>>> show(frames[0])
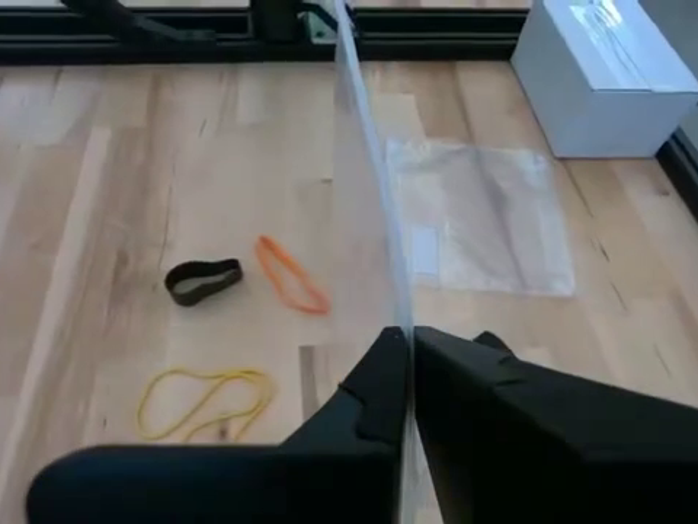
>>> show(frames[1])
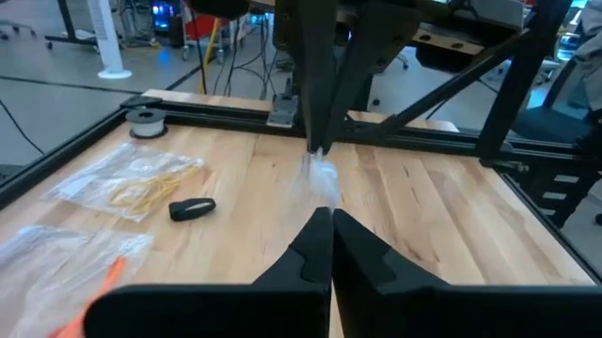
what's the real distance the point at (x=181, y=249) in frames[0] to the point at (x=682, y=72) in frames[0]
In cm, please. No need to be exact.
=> 45 cm.
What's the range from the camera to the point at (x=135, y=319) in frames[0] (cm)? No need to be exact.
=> 34 cm.
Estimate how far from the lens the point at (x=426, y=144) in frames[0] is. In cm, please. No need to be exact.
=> 45 cm.
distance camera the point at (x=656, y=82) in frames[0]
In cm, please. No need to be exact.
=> 39 cm.
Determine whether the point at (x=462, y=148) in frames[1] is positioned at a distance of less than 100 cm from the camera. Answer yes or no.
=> Yes.
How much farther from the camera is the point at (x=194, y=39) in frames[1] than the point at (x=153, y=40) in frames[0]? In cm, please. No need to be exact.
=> 322 cm.
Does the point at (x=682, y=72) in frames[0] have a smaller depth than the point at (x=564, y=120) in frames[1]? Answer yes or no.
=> Yes.
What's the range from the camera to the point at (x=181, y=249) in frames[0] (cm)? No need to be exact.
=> 37 cm.
